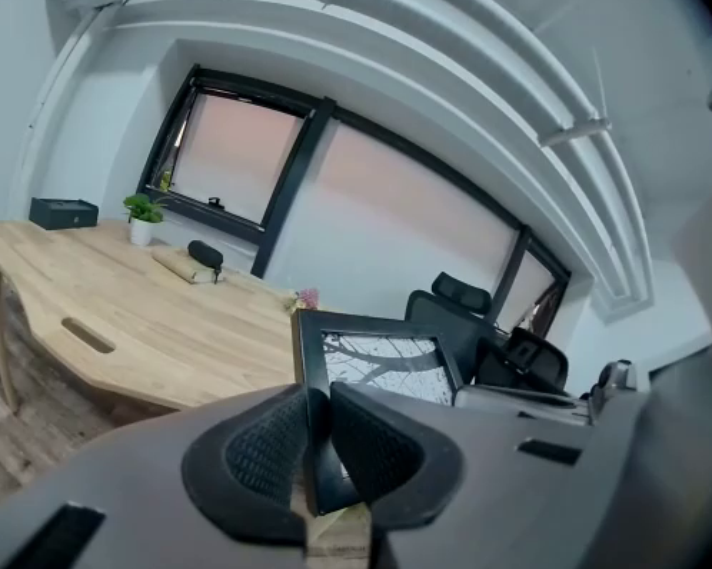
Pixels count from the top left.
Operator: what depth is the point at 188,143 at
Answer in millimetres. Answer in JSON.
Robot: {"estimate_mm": 982}
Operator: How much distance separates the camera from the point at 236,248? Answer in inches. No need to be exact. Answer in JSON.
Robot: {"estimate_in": 45}
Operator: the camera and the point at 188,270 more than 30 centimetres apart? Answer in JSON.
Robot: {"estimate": true}
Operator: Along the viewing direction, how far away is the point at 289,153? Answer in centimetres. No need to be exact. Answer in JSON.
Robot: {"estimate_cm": 104}
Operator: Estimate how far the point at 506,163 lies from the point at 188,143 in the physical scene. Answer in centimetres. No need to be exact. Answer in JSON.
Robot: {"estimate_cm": 194}
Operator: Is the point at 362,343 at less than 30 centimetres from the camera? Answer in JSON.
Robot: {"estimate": true}
